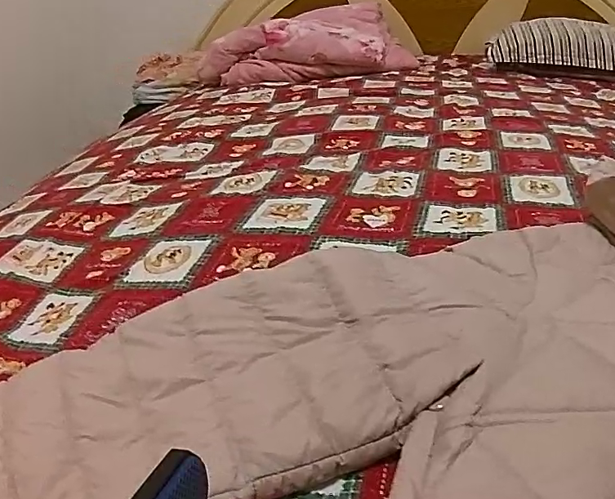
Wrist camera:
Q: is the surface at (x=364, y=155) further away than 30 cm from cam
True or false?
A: True
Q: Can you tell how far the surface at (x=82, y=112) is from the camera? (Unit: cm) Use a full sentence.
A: The distance from the camera to the surface at (x=82, y=112) is 202.2 cm.
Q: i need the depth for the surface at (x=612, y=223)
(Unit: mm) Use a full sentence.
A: The surface at (x=612, y=223) lies at roughly 389 mm from the camera.
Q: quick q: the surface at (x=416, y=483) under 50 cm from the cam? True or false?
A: True
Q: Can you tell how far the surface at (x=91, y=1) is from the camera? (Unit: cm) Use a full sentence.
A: From the lens, the surface at (x=91, y=1) is about 189.4 cm away.
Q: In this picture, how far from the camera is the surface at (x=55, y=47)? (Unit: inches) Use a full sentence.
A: Relative to the camera, the surface at (x=55, y=47) sits at a depth of 70.0 in.
